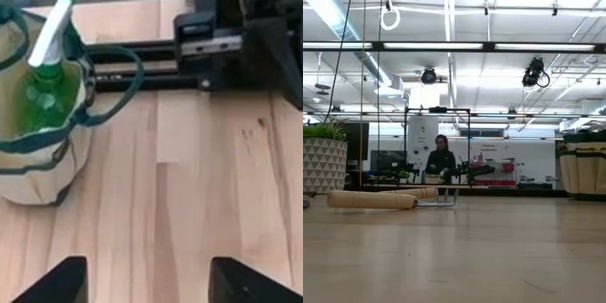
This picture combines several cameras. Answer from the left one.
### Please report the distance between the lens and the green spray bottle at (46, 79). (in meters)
0.588 meters

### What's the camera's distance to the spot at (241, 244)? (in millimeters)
567 millimeters

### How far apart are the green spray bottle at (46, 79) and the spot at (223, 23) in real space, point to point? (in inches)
8.1 inches

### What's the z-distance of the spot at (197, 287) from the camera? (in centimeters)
54.2 centimeters

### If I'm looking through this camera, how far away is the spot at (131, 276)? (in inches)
21.8 inches

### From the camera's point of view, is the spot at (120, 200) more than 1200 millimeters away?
no

